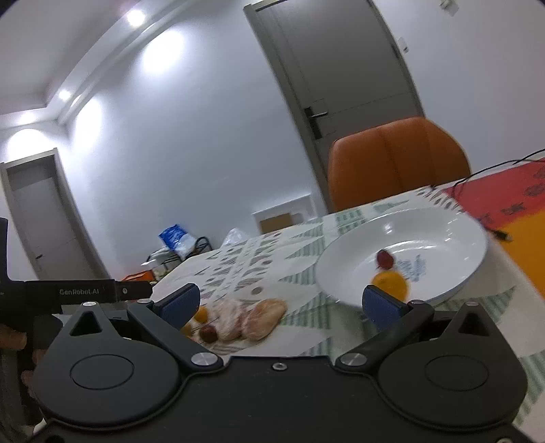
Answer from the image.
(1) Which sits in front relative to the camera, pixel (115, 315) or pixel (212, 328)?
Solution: Pixel (115, 315).
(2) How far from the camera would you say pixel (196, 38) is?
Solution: 152 centimeters.
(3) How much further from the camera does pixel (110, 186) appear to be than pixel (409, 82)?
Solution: 76 centimeters.
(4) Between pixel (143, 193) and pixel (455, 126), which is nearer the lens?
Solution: Pixel (455, 126).
